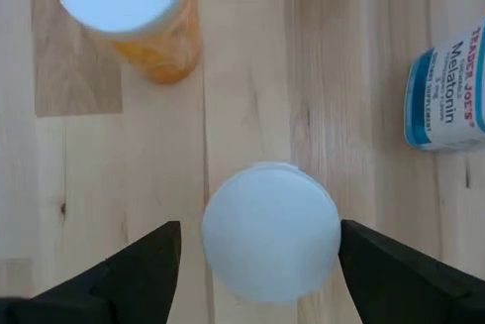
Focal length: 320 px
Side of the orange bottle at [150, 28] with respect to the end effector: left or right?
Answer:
left
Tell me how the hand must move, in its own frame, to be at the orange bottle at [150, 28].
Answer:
37 millimetres to the left, then 65 millimetres up, then 17 millimetres forward
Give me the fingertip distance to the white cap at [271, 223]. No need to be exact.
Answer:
9 millimetres
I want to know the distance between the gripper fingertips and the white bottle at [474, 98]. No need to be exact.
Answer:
95 millimetres
